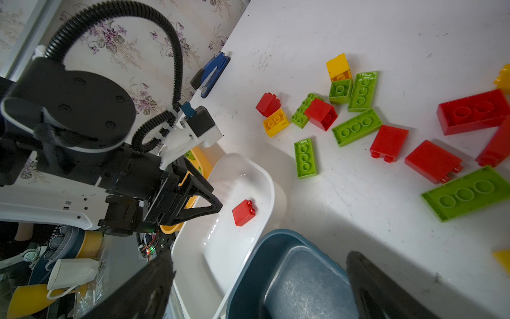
- Without touching the camera, which way should the red lego seen at (429, 160) be moved sideways so that it's centred horizontally in the frame?
- left
- Reply with right or left: which side of the red lego seen at (429, 160) is the hollow yellow brick seen at (275, 123) on in the image?
- left
- Is the hollow yellow brick seen at (275, 123) a place that the red lego seen at (429, 160) reaches by moving closer to the camera or farther from the camera?
- farther
